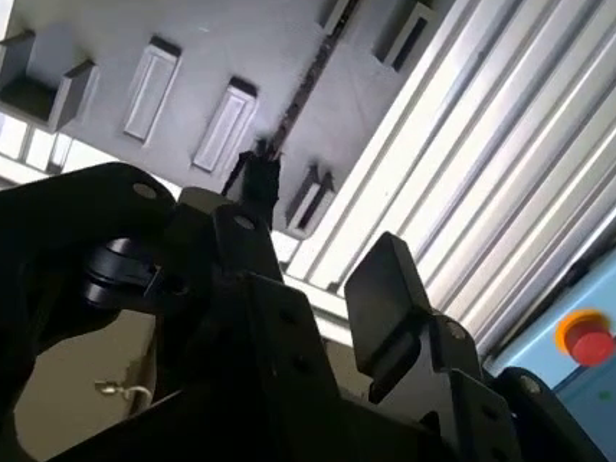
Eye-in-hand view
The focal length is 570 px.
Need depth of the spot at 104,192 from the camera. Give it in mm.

102 millimeters

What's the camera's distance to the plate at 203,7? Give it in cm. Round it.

31 centimeters

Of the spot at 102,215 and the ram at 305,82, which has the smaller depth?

The spot at 102,215

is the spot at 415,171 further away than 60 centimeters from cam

No

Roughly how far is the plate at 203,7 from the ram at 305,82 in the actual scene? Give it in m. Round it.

0.07 meters

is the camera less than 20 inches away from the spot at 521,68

Yes

